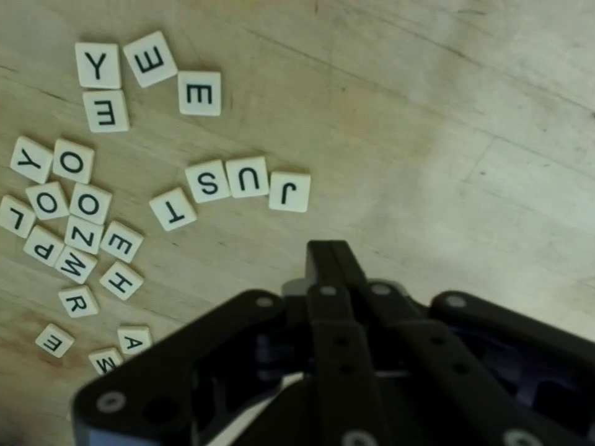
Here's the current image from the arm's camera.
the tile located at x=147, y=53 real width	0.7 in
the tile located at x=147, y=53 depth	7.7 in
